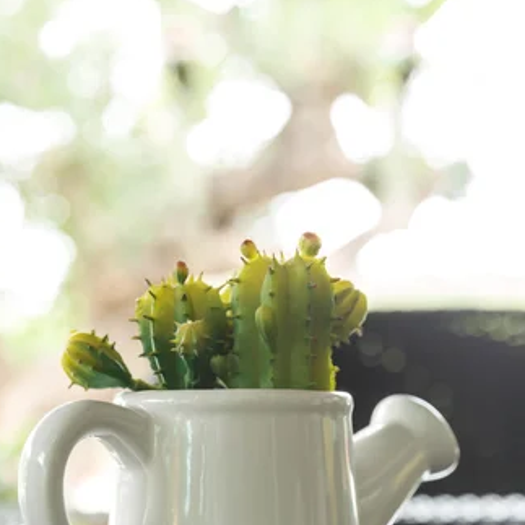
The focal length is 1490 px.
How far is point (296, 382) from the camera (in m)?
0.468
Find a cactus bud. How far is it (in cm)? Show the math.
Location: (96, 363)
Edges: (67, 347), (147, 387)
Size in the image = √((147 - 67)² + (387 - 347)²) = 89 px
Real size ≈ 2.9 cm
Distance = focal length × real size / size in the image = 1490 × 2.9 / 89 = 48.6 cm
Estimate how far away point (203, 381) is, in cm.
47.0
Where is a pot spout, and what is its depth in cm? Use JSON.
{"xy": [397, 460], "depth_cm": 52.6}
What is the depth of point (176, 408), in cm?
45.7
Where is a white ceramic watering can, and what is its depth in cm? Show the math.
Location: (234, 501)
Edges: (26, 520), (452, 468)
Size in the image = √((452 - 26)² + (520 - 468)²) = 429 px
Real size ≈ 13.0 cm
Distance = focal length × real size / size in the image = 1490 × 13.0 / 429 = 45.2 cm
